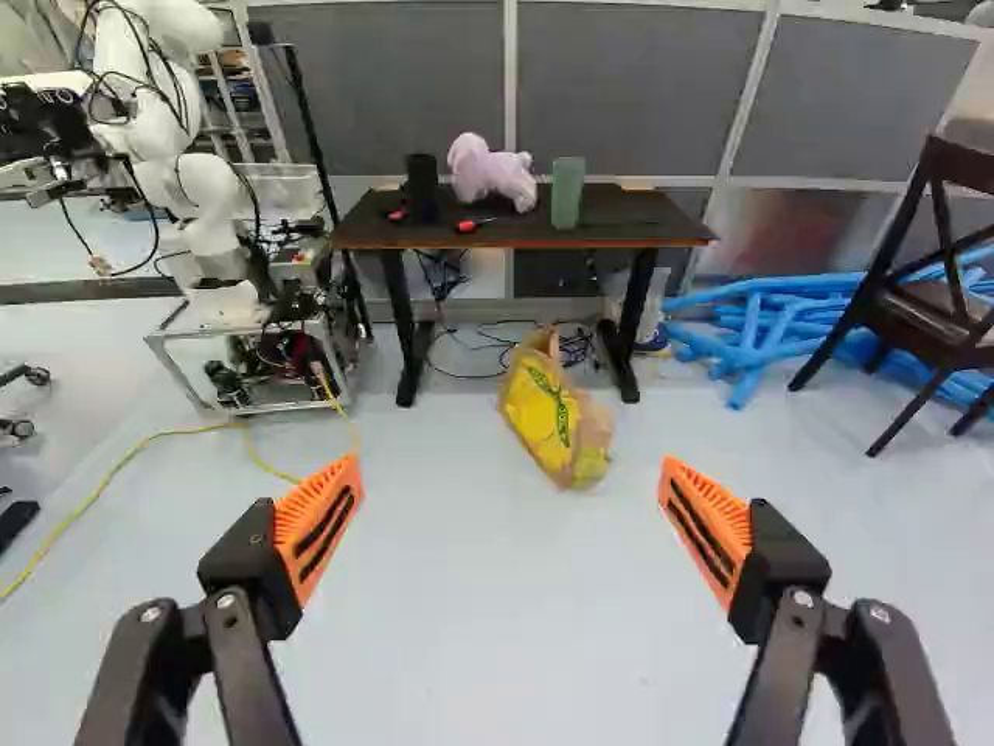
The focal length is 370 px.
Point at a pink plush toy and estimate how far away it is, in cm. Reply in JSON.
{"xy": [490, 176], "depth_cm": 112.3}
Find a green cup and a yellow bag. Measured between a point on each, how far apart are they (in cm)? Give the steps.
Green cup: at (569, 191), depth ≈ 99.4 cm
Yellow bag: at (545, 415), depth ≈ 119.5 cm
Offset in the image plane ≈ 61.4 cm
Depth offset = 119.5 - 99.4 = 20.1 cm
Straight-line distance = √(offset in the image plane² + depth offset²) = √(61.4² + 20.1²) = 64.6 cm
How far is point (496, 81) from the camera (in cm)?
123.9
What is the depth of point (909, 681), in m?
0.083
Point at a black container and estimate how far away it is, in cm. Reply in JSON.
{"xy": [421, 188], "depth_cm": 102.5}
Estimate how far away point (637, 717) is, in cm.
75.9
